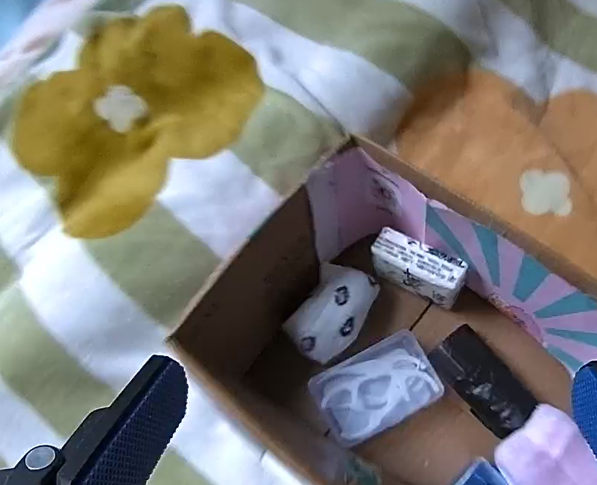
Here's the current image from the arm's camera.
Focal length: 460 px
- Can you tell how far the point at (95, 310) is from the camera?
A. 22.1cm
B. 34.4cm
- B
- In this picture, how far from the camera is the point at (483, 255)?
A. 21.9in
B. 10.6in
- B
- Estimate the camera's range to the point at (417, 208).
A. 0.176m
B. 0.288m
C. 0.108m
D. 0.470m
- B
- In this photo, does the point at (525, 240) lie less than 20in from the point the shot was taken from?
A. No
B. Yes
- B
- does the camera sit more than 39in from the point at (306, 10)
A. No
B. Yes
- A
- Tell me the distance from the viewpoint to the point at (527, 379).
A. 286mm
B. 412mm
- A
